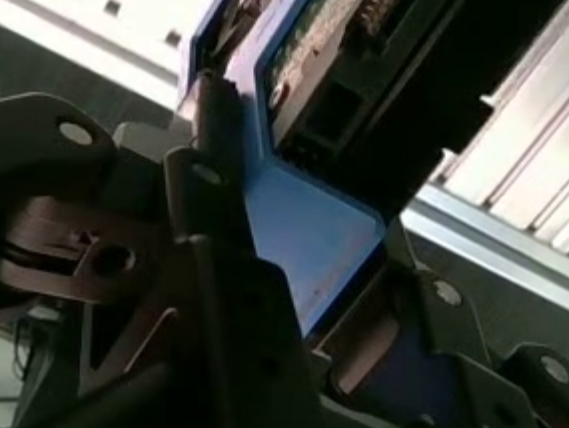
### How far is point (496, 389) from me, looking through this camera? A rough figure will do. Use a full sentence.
Point (496, 389) has a depth from the camera of 104 mm.

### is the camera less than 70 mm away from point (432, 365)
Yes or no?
No

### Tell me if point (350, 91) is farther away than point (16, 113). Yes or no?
Yes

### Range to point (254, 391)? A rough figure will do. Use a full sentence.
The range from the camera to point (254, 391) is 79 mm.

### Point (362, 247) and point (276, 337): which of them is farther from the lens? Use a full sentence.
Of the two, point (362, 247) and point (276, 337), the farther is point (362, 247).

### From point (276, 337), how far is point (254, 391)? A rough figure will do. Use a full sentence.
The vector from point (276, 337) to point (254, 391) has a length of 10 mm.

